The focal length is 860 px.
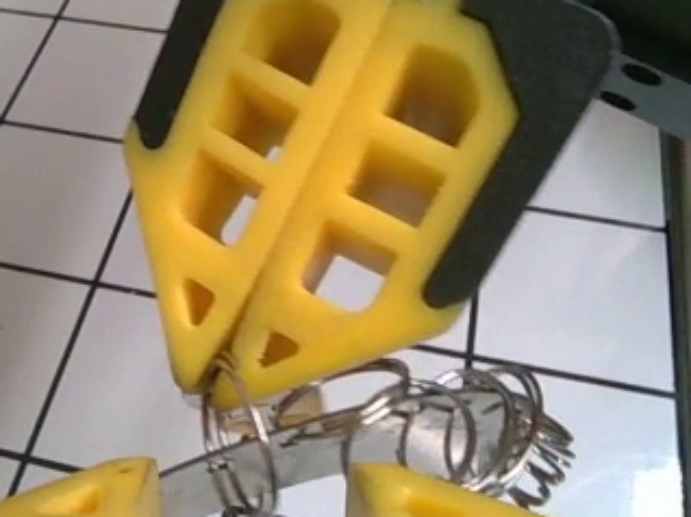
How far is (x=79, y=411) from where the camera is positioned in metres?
0.418

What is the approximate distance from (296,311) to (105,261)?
0.374 metres

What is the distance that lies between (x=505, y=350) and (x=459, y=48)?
0.361m

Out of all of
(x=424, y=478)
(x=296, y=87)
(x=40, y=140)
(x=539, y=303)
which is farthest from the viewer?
(x=40, y=140)

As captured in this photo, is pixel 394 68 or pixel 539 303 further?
pixel 539 303

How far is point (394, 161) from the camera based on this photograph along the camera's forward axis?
11.0 cm

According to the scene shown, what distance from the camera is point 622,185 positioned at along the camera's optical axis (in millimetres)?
514

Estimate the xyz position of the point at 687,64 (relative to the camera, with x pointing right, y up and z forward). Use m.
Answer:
(0.054, 0.031, 0.140)

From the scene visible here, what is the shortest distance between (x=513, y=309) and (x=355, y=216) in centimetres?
36.7

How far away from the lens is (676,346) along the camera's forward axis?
460 millimetres

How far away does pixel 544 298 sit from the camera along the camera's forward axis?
0.470 metres

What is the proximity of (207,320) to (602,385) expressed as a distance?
36.2 cm

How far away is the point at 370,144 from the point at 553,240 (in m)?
0.397

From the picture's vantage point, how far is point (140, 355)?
0.437 meters

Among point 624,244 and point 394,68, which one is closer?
point 394,68

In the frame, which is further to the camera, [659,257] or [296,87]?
[659,257]

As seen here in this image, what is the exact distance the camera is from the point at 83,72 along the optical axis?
21.41 inches

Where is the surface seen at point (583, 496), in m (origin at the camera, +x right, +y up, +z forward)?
(0.106, -0.107, 0.414)

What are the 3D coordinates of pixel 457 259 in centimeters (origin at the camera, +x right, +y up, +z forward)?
(1.3, 0.0, 10.9)

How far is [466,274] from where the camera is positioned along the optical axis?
10.9 cm

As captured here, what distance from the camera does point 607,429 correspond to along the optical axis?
1.420 feet

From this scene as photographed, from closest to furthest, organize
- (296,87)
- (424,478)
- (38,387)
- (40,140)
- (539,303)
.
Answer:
(424,478), (296,87), (38,387), (539,303), (40,140)

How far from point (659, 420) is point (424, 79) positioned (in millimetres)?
367
